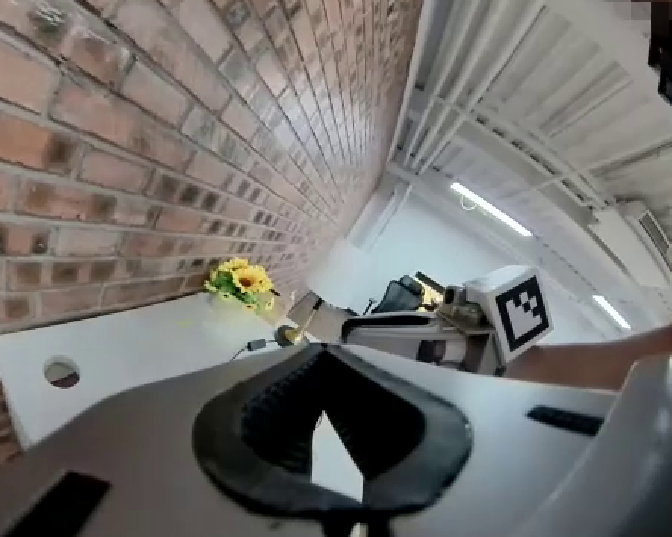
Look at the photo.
<question>distance from camera to the spot at pixel (208, 165)?
A: 178 mm
B: 84 mm
C: 377 mm</question>
<answer>C</answer>
<question>Which is nearer to us in this shot, the spot at pixel (264, 248) or the spot at pixel (474, 209)?
A: the spot at pixel (474, 209)
B: the spot at pixel (264, 248)</question>
<answer>B</answer>
<question>Distance between the spot at pixel (126, 338) and the spot at pixel (314, 285) please
A: 326 mm
B: 465 mm</question>
<answer>B</answer>
<question>Give me the depth of the spot at pixel (126, 338).
A: 547 mm
B: 906 mm
C: 1501 mm
D: 330 mm</question>
<answer>D</answer>
<question>From the camera's point of view, is the spot at pixel (314, 285) or the spot at pixel (462, 209) farther away?
A: the spot at pixel (314, 285)
B: the spot at pixel (462, 209)</question>
<answer>B</answer>
<question>Please compute the straight-line distance between the spot at pixel (177, 277) and the spot at pixel (474, 209).
A: 1731 mm
B: 3661 mm</question>
<answer>B</answer>
<question>Determine whether the spot at pixel (177, 277) is positioned at a distance of less than 300 mm from the camera.
A: Yes
B: No</question>
<answer>B</answer>
